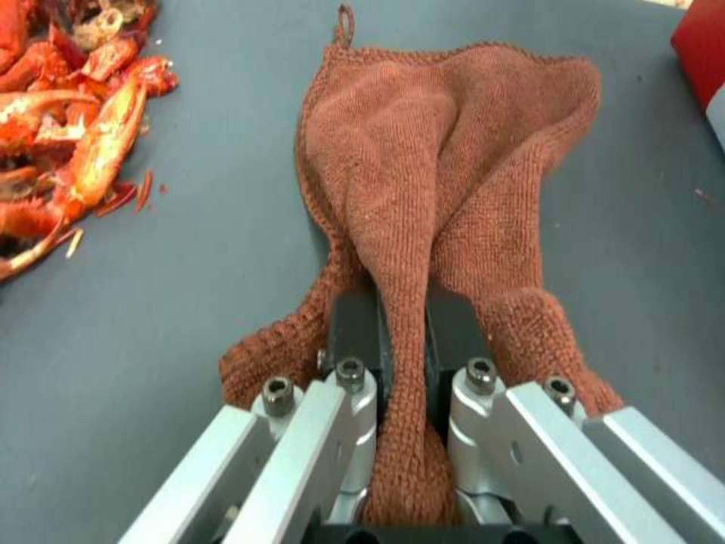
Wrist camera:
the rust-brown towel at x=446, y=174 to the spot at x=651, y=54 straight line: 8.0 inches.
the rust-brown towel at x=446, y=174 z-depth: 6.0 inches.
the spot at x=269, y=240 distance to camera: 5.4 inches.
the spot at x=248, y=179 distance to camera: 5.9 inches.
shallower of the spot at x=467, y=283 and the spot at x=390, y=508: The spot at x=390, y=508.
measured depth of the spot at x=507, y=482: 3.1 inches.
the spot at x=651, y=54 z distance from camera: 9.7 inches.
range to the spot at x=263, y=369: 4.5 inches.
